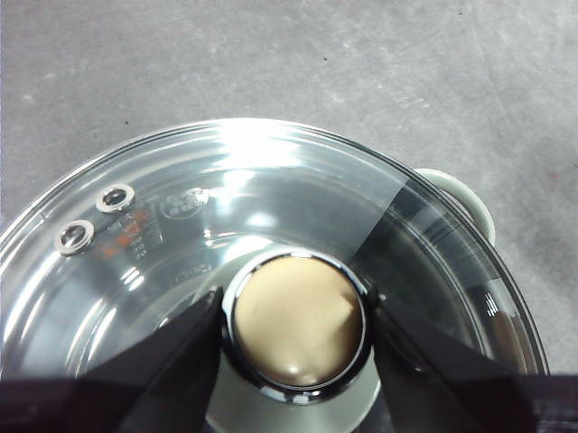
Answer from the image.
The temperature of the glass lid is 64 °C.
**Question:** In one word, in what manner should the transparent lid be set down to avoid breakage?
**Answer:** Gently

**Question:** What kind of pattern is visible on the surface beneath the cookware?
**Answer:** Fine speckles

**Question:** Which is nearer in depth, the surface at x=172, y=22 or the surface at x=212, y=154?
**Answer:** the surface at x=212, y=154

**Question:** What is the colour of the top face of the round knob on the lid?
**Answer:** Light tan

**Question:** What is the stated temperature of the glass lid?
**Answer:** 64 °C

